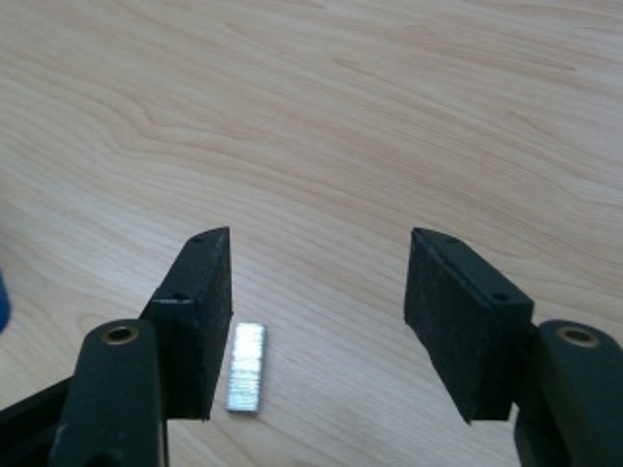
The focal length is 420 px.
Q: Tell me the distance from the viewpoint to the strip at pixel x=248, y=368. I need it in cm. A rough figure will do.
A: 17 centimetres, roughly.
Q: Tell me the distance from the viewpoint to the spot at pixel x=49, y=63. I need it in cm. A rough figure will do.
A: 29 centimetres, roughly.
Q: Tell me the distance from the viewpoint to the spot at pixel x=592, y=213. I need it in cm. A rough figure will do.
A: 22 centimetres, roughly.
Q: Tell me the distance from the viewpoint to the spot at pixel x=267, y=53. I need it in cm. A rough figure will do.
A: 29 centimetres, roughly.
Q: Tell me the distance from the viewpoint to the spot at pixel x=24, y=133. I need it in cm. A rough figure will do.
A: 25 centimetres, roughly.
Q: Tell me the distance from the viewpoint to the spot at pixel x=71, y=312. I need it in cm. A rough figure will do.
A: 19 centimetres, roughly.
